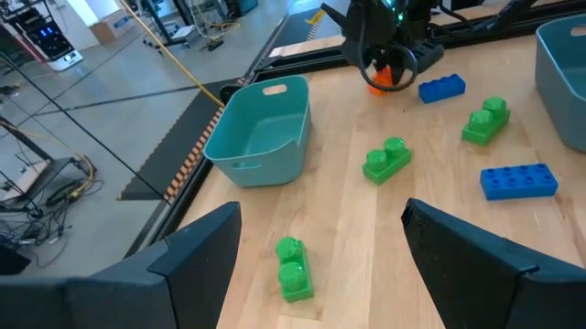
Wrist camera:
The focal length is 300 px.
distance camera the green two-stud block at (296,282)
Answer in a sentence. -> The camera is 309 mm from the green two-stud block at (296,282).
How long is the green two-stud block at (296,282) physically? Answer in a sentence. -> My estimate is 67 mm.
